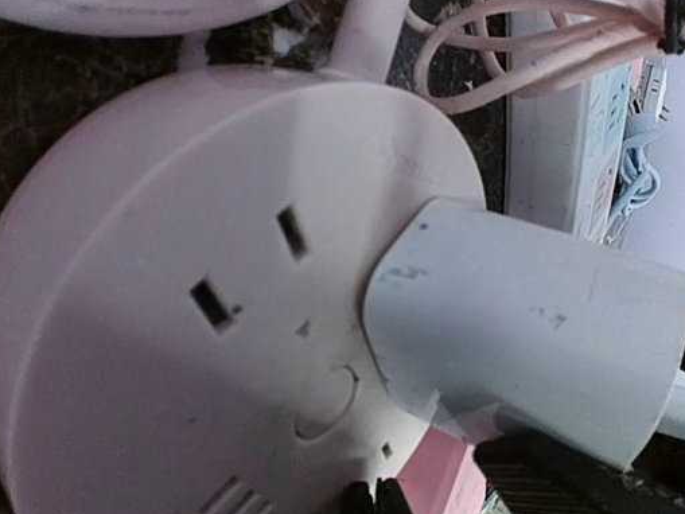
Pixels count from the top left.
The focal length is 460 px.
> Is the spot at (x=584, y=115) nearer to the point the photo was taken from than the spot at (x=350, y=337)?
No
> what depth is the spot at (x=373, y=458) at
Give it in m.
0.088
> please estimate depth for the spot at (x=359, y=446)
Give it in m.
0.081
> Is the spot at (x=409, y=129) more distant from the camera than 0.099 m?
No
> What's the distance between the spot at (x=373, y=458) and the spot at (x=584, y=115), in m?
0.116
